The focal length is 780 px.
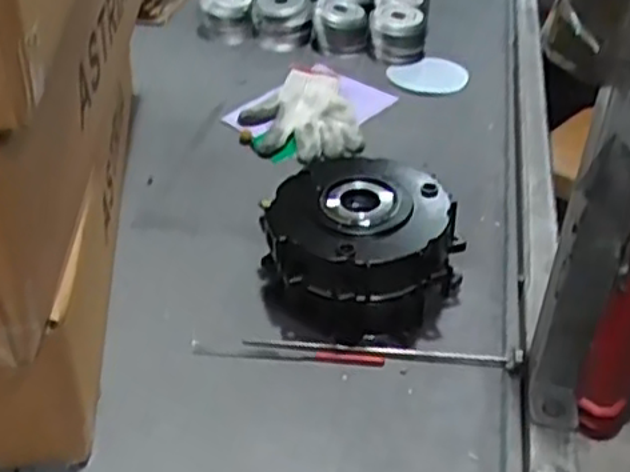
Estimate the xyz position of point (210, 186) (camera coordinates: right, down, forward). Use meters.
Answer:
(-0.125, -0.060, 0.934)

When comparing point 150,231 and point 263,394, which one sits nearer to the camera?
point 263,394

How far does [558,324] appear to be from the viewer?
0.637 m

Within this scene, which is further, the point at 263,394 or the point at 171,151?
the point at 171,151

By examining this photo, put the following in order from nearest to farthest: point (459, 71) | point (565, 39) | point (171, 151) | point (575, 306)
1. point (565, 39)
2. point (575, 306)
3. point (171, 151)
4. point (459, 71)

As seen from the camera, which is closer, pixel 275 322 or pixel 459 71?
pixel 275 322

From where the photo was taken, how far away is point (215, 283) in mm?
795

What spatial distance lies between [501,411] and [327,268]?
7.55 inches

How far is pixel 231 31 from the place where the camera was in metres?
1.175

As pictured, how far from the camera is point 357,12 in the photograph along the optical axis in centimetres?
114.4

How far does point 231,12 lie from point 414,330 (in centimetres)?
64.0

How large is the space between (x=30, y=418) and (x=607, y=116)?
46.3cm

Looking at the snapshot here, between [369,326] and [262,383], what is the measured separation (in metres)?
0.117

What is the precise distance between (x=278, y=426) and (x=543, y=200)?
433mm

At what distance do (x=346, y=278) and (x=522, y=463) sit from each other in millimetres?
209

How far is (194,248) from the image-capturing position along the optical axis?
2.788ft

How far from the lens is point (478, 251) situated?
834 mm

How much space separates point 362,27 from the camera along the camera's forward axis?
113.6 centimetres

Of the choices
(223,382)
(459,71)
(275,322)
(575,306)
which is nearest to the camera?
(575,306)

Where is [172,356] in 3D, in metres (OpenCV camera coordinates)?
(-0.130, 0.110, 0.712)

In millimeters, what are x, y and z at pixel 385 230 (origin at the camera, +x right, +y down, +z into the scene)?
(62, -5, 701)

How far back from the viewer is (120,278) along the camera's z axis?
77.7cm

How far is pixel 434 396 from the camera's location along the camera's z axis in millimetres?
684
